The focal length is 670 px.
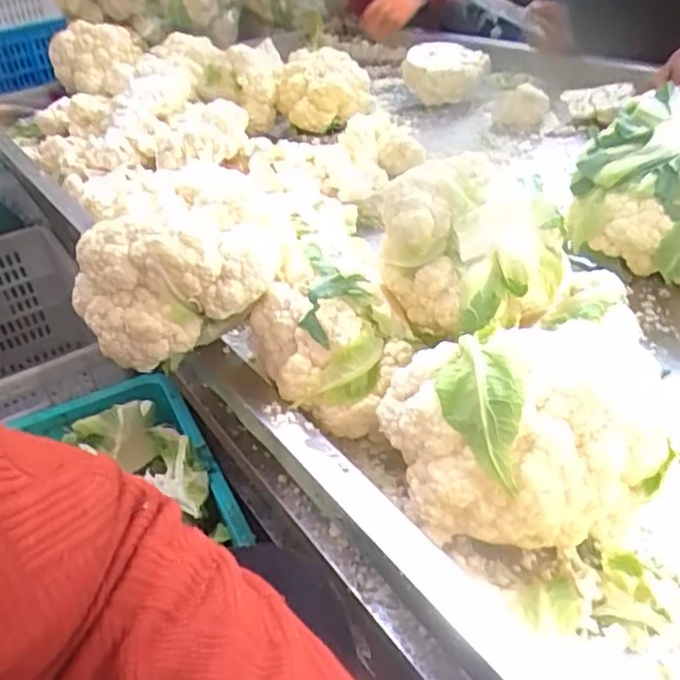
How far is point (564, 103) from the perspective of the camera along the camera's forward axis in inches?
46.21

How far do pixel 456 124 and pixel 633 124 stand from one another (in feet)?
2.01

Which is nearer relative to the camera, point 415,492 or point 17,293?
point 415,492

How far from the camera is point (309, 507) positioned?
0.52 meters

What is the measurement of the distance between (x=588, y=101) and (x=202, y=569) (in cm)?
111.9

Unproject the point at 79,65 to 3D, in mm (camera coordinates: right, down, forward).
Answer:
(-596, -629, 1534)

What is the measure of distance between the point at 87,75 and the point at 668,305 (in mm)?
1312

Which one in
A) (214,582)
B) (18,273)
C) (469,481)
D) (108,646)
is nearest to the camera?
(108,646)

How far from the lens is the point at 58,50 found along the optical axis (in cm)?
155.7

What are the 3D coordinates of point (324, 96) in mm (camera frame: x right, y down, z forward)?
(-28, -428, 1175)

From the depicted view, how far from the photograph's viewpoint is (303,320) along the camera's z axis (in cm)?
50.6

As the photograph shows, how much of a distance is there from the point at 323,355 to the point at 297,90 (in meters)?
0.82

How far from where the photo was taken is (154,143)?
3.250ft

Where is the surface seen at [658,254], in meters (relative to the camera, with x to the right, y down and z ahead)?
(0.338, -0.091, 0.711)

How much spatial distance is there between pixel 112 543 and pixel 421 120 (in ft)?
3.91

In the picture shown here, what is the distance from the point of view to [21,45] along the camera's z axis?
5.509 feet

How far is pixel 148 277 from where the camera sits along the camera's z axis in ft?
1.64

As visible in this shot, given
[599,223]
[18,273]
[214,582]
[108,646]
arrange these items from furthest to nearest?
[18,273] > [599,223] > [214,582] > [108,646]

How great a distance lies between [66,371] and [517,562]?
0.74 meters

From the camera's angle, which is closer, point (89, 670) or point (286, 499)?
point (89, 670)

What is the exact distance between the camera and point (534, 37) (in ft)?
4.75

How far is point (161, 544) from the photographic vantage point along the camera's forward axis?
0.29 m

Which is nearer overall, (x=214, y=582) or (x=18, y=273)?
(x=214, y=582)
